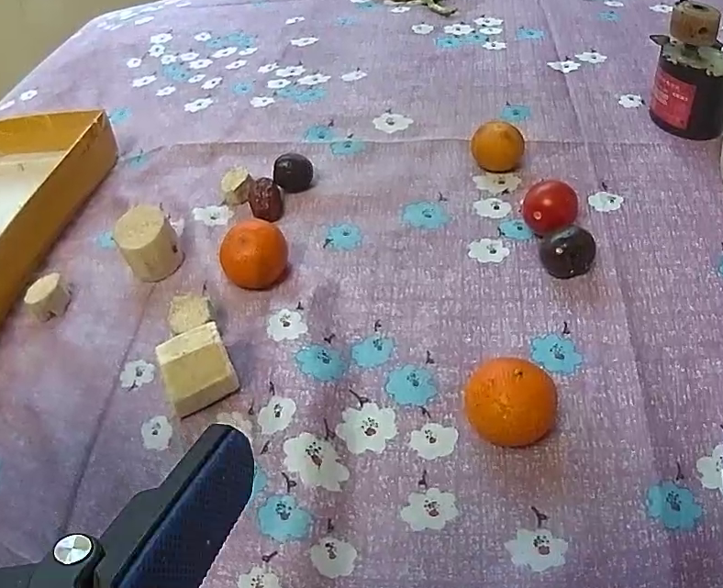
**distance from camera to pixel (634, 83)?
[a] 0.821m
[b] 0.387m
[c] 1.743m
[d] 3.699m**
b

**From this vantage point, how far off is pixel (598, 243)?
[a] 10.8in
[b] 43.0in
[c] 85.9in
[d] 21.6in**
a

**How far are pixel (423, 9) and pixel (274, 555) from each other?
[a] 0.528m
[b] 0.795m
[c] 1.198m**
a

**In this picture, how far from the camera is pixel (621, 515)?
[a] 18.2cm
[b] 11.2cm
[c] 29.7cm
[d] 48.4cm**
a

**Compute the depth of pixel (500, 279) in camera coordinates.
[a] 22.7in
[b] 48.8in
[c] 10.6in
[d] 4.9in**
c

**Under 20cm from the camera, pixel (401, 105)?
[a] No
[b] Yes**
a

